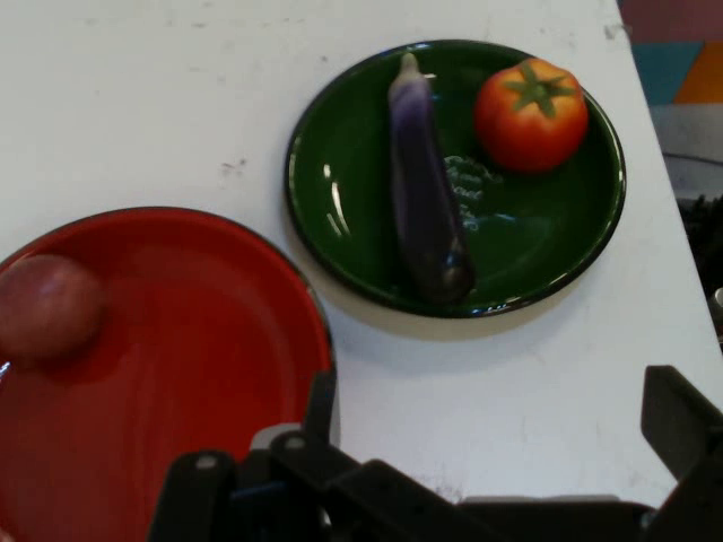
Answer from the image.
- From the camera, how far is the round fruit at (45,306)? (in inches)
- 15.7 inches from the camera.
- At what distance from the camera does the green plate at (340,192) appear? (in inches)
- It's roughly 19.2 inches from the lens.
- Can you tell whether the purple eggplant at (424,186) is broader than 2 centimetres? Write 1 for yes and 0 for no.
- 1
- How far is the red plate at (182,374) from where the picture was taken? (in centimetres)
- Maybe 42.8 centimetres.
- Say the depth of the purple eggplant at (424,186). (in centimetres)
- Maybe 43.0 centimetres.
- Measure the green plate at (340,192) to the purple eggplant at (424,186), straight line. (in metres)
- Best guess: 0.079 metres.
